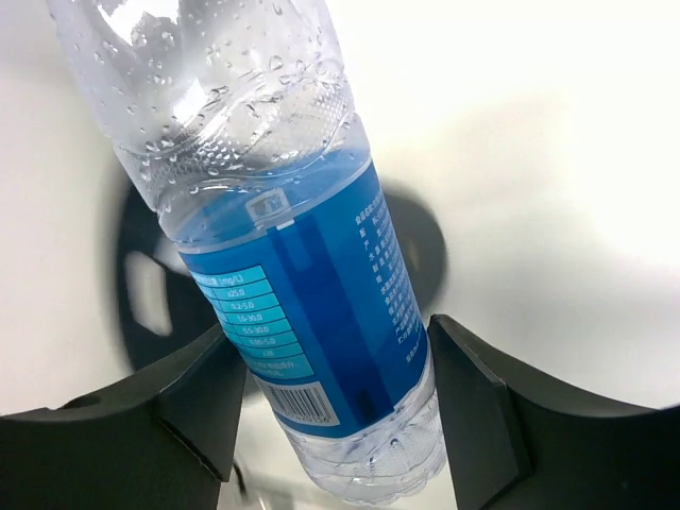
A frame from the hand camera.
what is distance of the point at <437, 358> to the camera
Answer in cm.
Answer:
13 cm.
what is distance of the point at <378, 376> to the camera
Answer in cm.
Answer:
12 cm.
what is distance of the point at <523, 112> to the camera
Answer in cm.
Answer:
35 cm.
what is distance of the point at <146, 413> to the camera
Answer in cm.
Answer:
7 cm.
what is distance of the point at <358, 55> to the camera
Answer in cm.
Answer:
47 cm.
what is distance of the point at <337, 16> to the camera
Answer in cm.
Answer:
49 cm.
